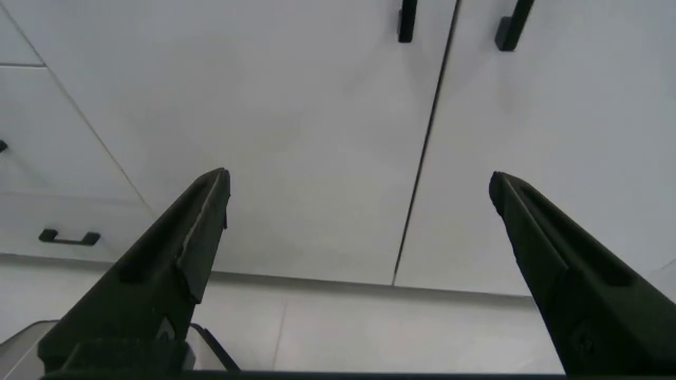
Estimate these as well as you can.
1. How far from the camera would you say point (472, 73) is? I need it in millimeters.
297 mm
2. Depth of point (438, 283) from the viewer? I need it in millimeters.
563 mm
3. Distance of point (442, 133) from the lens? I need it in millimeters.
349 mm
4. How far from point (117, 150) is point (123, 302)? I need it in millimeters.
413 mm
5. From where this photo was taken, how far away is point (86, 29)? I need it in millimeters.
297 mm
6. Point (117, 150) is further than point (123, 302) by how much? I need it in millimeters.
344 mm
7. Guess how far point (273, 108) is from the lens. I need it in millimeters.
345 mm
